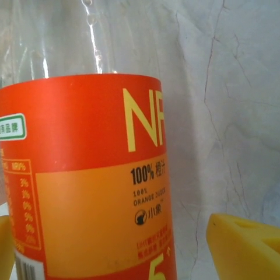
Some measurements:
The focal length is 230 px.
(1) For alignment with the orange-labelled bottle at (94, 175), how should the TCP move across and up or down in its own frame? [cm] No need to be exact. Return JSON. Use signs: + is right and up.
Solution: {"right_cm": -1, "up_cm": 4}
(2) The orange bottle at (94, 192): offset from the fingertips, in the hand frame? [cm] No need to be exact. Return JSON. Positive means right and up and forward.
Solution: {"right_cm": -1, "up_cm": 4, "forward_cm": -2}
